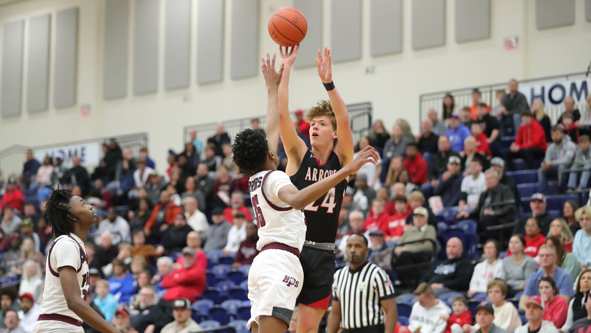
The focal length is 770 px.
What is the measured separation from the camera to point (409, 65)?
19.6m

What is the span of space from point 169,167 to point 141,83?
3.69 meters

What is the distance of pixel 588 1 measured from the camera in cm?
1723

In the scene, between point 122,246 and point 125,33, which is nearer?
point 122,246

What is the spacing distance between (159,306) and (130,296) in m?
1.88

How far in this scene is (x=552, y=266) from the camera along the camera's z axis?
9.48 metres

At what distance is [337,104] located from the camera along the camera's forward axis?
5.94 m

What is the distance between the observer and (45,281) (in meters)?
5.33

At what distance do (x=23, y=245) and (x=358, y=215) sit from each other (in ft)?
26.5

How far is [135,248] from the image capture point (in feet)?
49.9

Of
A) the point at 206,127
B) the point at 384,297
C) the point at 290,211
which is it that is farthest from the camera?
the point at 206,127

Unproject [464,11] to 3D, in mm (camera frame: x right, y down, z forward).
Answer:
(4091, -3738, 18625)

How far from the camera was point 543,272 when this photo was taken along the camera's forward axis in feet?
31.4

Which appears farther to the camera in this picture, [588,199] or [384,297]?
[588,199]

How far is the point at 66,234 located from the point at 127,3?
20.2 meters

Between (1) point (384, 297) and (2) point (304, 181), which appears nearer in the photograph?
(2) point (304, 181)

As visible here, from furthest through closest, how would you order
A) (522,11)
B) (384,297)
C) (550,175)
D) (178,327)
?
(522,11) → (550,175) → (178,327) → (384,297)

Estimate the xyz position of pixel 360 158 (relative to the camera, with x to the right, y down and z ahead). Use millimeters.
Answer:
(408, -49, 4840)

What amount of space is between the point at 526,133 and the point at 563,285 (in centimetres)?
561

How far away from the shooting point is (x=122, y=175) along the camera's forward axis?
20000 millimetres

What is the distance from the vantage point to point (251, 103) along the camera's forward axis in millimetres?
22062

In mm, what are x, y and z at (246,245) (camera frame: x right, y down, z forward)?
(-861, 1383, 13445)

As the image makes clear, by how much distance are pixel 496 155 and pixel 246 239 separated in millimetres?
5270
